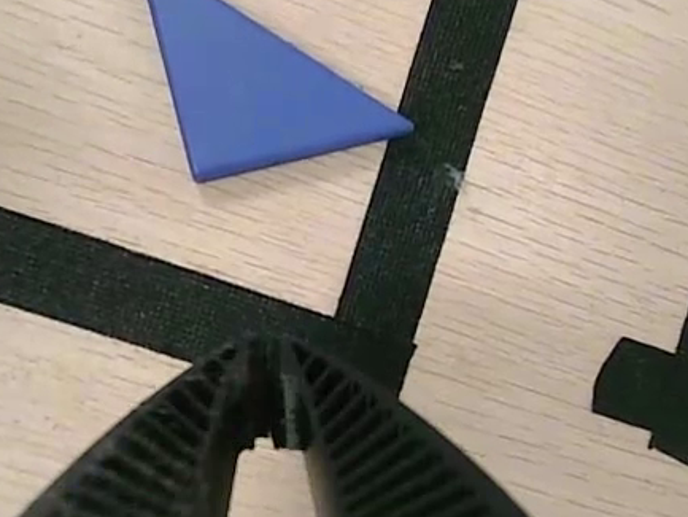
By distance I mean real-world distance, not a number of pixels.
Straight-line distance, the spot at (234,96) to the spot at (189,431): 3 inches.
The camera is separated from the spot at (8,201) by 6 inches.
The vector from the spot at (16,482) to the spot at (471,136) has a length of 5 inches.
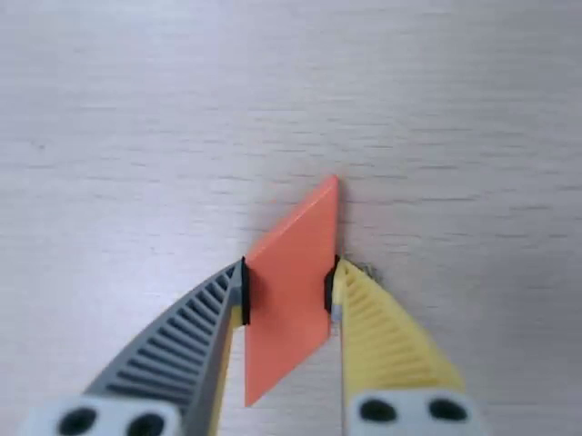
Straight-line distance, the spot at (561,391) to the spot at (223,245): 4 inches.
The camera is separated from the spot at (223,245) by 5 inches.
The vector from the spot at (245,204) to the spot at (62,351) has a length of 3 inches.
